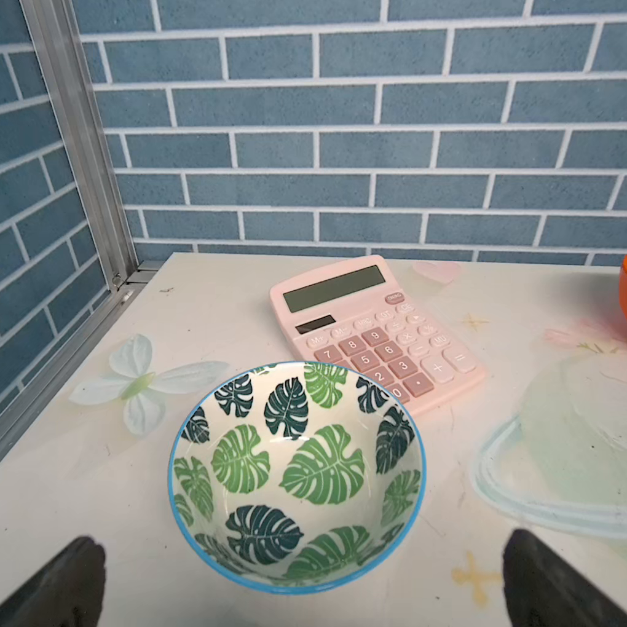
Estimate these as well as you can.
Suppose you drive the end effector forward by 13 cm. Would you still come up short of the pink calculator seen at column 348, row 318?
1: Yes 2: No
1: Yes
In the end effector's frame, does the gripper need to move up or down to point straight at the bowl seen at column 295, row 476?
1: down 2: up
1: down
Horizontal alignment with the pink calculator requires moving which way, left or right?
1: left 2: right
2: right
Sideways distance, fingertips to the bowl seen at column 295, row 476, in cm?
Left 0.3 cm.
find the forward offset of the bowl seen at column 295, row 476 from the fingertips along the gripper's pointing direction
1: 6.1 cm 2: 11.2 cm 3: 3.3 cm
2: 11.2 cm
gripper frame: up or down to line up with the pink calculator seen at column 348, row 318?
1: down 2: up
1: down
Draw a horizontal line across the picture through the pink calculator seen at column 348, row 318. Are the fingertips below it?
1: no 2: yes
2: yes
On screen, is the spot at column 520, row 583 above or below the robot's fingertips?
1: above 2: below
2: below
